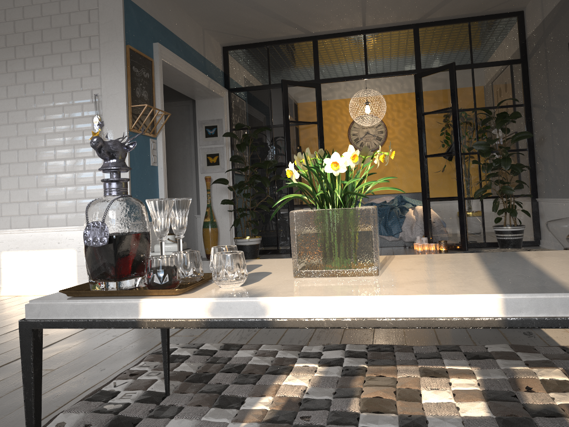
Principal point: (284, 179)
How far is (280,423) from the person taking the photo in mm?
1529

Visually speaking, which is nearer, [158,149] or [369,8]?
[158,149]

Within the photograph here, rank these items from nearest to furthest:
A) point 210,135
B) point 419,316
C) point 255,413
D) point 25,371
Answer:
point 419,316 → point 25,371 → point 255,413 → point 210,135

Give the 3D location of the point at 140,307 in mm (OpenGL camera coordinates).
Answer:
(-317, -280, -1083)

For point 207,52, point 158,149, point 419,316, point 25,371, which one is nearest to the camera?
point 419,316

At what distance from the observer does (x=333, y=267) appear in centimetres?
123

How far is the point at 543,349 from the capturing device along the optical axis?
2119mm

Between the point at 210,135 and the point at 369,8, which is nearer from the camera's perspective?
the point at 369,8

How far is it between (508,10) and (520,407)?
19.3ft

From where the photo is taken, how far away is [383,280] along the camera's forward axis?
1.17 metres

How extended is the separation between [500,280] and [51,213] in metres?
4.18

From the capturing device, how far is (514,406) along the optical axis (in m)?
1.55

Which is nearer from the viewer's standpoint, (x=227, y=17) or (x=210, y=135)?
(x=227, y=17)

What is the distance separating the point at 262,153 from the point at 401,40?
95.2 inches

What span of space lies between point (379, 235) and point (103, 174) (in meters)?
4.04

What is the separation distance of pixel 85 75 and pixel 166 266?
12.3 ft

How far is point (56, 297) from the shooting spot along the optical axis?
1172mm

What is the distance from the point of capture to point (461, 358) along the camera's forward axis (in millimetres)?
2036

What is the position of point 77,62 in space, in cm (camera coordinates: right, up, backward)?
(-185, 105, -439)

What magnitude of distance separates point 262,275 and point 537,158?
18.9 feet

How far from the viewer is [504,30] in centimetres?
633

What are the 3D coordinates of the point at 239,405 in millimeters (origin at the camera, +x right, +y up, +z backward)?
(-156, -776, -1691)

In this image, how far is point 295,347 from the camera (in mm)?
2319
